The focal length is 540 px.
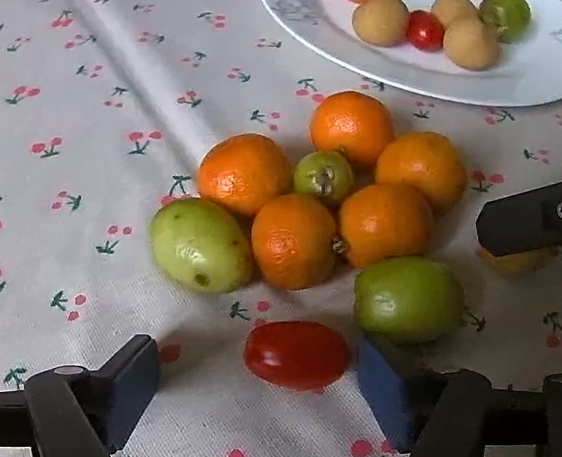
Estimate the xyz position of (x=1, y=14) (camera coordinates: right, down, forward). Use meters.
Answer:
(-0.172, -0.131, 0.285)

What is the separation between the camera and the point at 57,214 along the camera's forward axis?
0.652 ft

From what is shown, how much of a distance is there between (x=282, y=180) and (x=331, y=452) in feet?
0.300

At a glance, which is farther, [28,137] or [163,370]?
[28,137]

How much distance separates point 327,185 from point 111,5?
19.6 centimetres

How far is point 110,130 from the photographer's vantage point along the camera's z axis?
9.04 inches

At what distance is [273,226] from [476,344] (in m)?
0.080

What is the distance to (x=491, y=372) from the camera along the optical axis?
16.8cm

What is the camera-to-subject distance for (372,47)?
268mm

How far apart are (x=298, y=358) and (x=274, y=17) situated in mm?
181

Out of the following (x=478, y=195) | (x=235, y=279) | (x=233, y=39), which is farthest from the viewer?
(x=233, y=39)

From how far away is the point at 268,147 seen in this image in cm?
19.1

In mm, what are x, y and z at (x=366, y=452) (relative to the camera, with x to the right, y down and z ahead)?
(26, 67, 151)

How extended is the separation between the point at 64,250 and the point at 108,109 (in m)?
0.079

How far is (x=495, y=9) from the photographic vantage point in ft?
0.886

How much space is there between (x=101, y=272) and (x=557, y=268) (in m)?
0.172

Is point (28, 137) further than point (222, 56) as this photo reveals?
No

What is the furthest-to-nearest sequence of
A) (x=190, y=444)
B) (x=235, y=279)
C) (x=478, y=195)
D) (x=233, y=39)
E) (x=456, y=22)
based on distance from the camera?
(x=233, y=39) > (x=456, y=22) > (x=478, y=195) > (x=235, y=279) > (x=190, y=444)

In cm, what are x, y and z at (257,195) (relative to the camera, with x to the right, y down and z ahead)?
(-0.8, -1.1, 18.4)

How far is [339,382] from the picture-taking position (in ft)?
0.542

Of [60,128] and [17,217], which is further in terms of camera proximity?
[60,128]

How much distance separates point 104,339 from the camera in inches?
6.63

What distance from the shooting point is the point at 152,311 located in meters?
0.176
